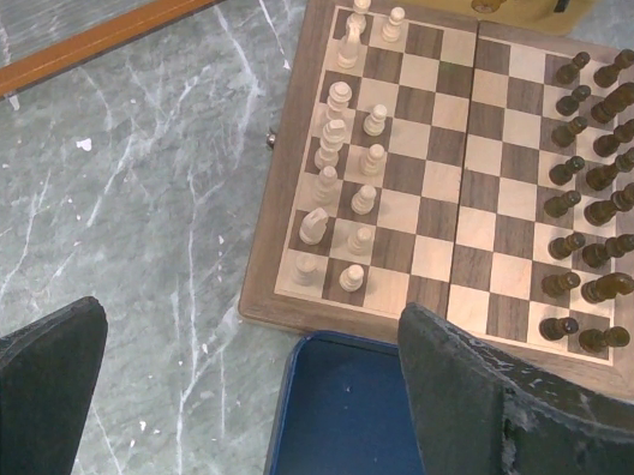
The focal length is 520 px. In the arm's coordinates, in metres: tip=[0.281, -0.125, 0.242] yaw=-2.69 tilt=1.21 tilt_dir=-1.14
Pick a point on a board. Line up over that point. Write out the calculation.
Board: at (458, 259)
Where the gripper would land: (245, 374)
Offset right in the image ≈ 0.152 m
Offset up in the image ≈ 0.081 m
Image right, in the arm's axes = (cos(yaw), sin(yaw)) = (cos(-2.69), sin(-2.69)) = (-0.900, -0.436)
Image up, in the arm's axes = (-sin(yaw), cos(yaw)) = (0.436, -0.900)
Move = offset right × image right + offset up × image up = 0.152 × (-0.900, -0.436) + 0.081 × (0.436, -0.900) = (-0.101, -0.139) m
New position = tip + move = (0.281, -0.125) + (-0.101, -0.139) = (0.180, -0.264) m
Length of the move = √((-0.101)² + (-0.139)²) = 0.172 m
Already lined up (within 0.02 m)? 0.172 ≥ 0.02, so no
